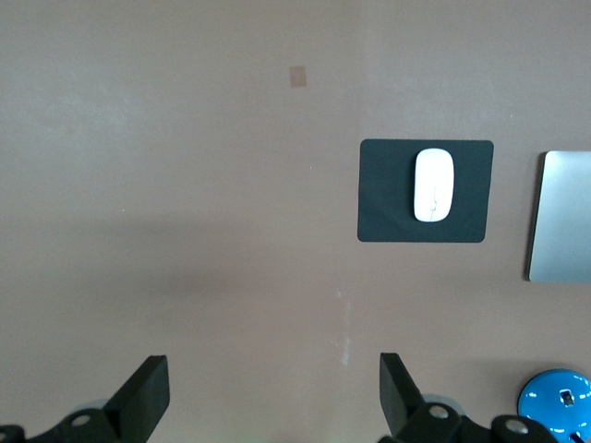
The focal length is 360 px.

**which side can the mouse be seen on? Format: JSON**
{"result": "right"}

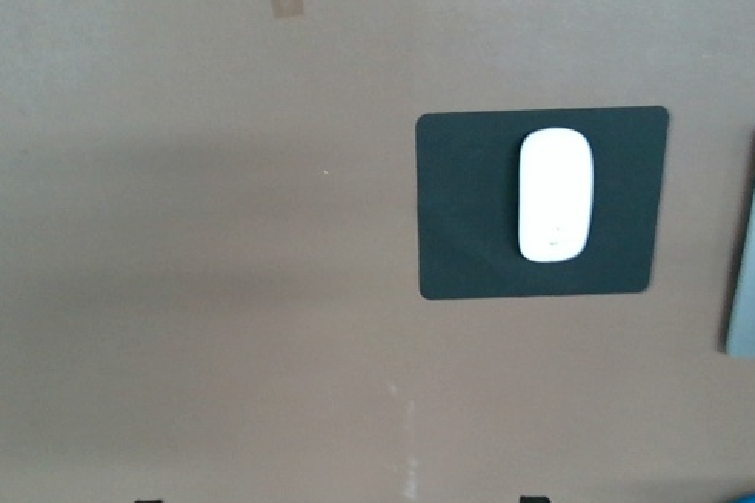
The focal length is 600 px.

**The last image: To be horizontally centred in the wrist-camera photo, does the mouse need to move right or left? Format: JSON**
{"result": "left"}

